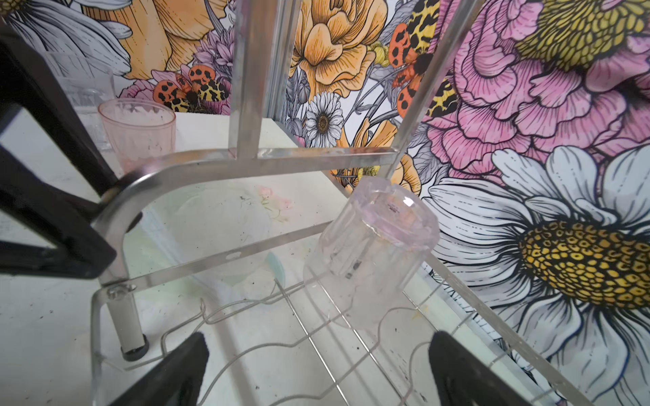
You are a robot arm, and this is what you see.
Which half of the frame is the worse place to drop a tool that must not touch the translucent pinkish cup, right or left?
left

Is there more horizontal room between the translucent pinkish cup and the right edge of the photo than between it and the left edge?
yes

